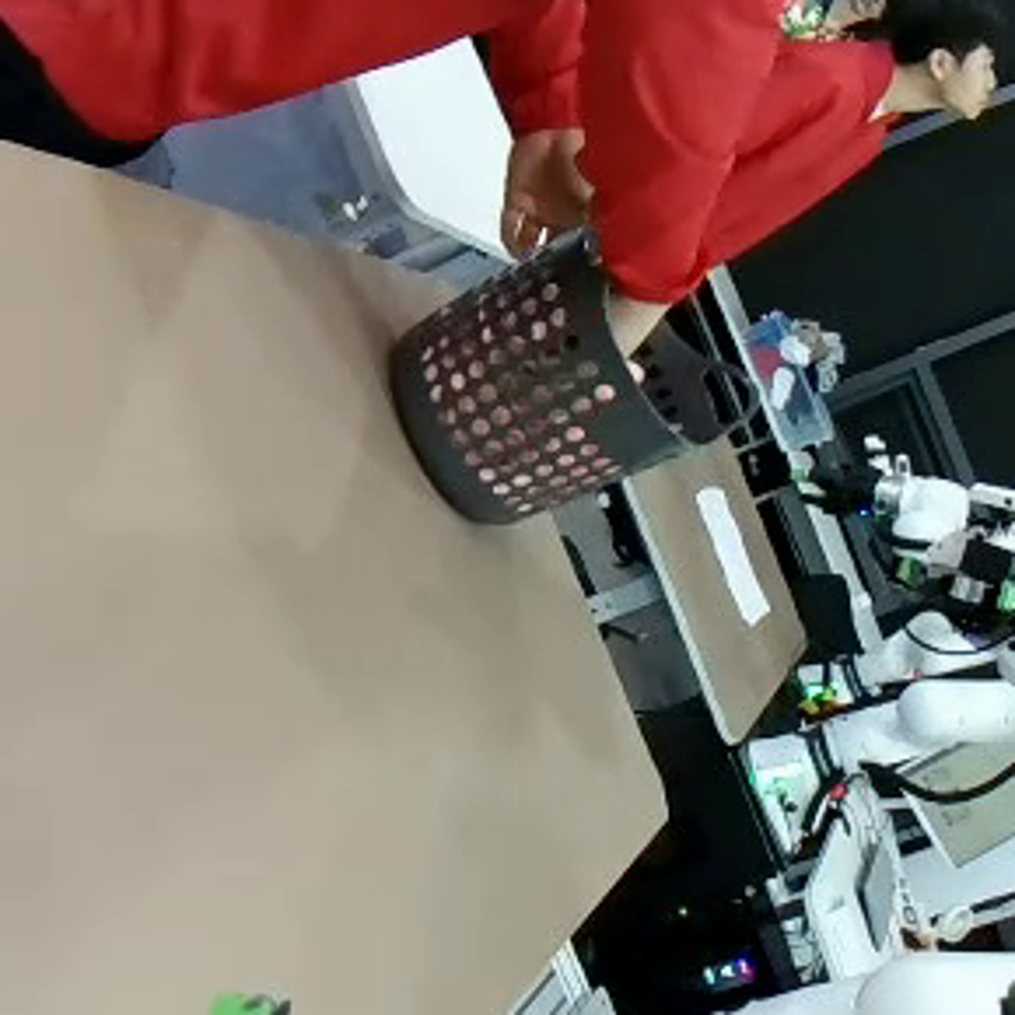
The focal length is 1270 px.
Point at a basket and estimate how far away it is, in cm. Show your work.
Location: (526, 400)
Opposite edges: (479, 287), (594, 487)
Size in the image = √((594 − 479)² + (487 − 287)²) = 231 px
Actual size ≈ 18.3 cm
Distance = focal length × actual size / size in the image = 1270 × 18.3 / 231 = 100.6 cm
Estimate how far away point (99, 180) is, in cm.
68.0
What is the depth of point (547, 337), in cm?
91.7
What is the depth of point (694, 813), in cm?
218.8
